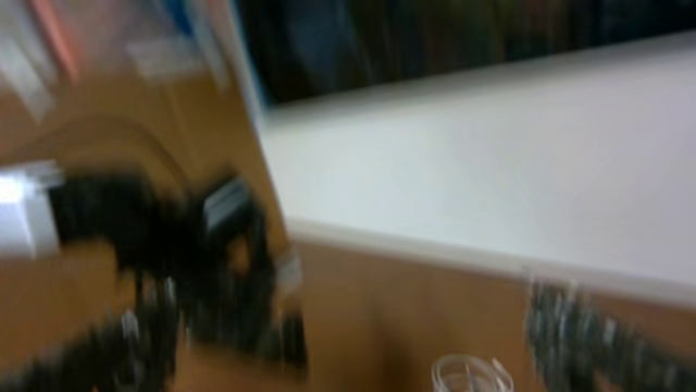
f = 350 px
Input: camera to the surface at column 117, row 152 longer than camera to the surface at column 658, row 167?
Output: Yes.
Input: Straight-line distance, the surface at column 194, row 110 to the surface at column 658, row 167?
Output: About 40.4 inches.
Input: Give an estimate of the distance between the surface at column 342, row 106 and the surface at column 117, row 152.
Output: About 22.3 inches.
